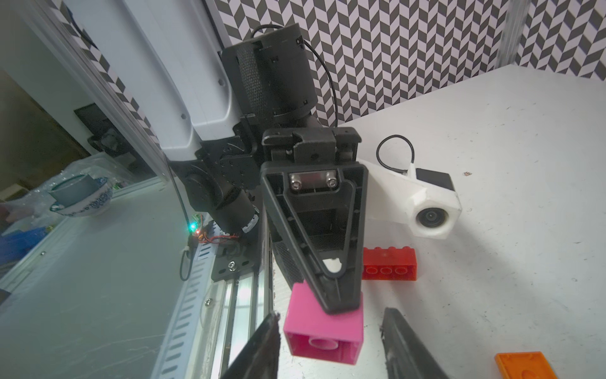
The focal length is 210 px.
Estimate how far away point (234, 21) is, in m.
0.426
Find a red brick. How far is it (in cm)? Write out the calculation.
Position in the image: (388, 264)
Opposite edges: (389, 280), (390, 247)
Span in pixels = sqrt((390 - 389)^2 + (280 - 247)^2) = 33 px
Physical span: about 3.5 cm
Distance from the camera = focal length * physical span / span in pixels = 210 * 3.5 / 33 = 22.3 cm
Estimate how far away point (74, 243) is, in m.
0.446
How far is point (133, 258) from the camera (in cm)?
36.5
